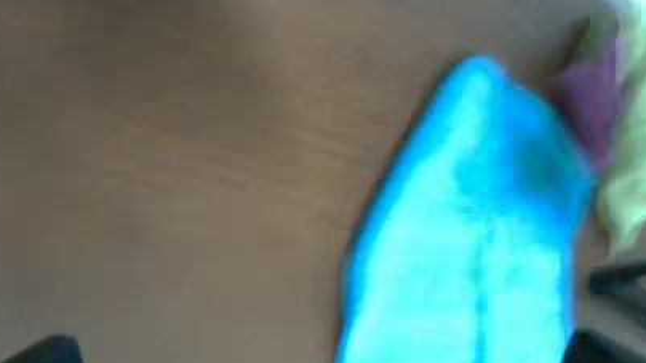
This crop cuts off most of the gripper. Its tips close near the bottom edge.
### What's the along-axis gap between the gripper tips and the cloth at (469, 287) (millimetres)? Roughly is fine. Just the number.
272

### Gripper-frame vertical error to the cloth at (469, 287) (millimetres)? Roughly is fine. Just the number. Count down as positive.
200

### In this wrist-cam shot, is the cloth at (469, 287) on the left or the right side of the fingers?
right

